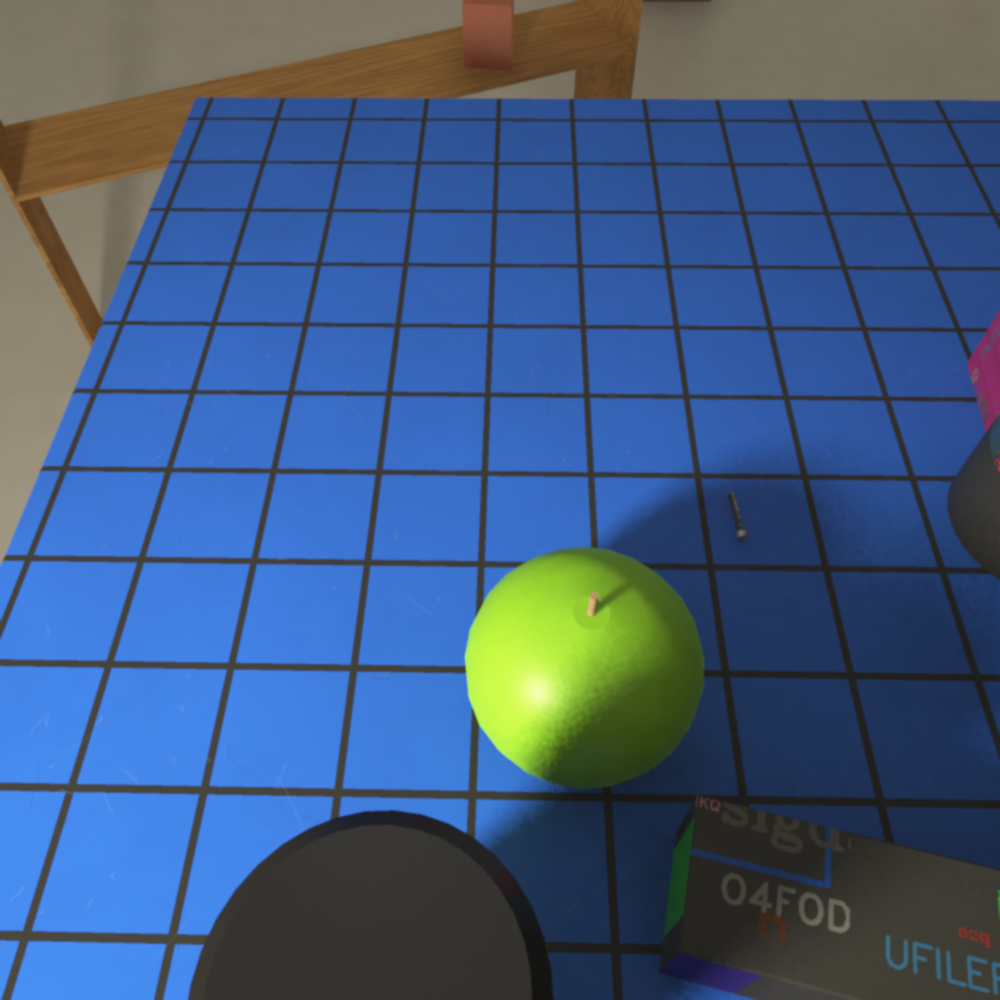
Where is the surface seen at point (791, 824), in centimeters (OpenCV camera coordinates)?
(8.4, 9.3, 24.9)

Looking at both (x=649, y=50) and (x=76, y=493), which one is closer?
(x=76, y=493)

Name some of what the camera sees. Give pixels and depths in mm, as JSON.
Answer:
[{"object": "bolt", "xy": [737, 519], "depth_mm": 354}]

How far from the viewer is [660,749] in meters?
0.258

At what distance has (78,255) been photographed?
1439mm

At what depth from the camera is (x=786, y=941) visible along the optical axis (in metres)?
0.231

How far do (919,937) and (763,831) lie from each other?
46mm

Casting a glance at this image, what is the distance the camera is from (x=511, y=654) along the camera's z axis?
10.01 inches

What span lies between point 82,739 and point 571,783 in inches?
6.88

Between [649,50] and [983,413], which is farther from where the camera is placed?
[649,50]

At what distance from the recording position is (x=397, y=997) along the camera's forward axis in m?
0.152

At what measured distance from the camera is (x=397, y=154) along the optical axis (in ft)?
1.682

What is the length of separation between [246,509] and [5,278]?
1.308 meters

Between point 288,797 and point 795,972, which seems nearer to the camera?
point 795,972

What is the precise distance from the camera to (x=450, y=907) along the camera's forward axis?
0.160 metres

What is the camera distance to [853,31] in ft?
6.087

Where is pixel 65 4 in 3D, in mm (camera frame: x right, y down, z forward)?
(-983, -1121, 1954)

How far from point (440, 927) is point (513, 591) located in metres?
0.120
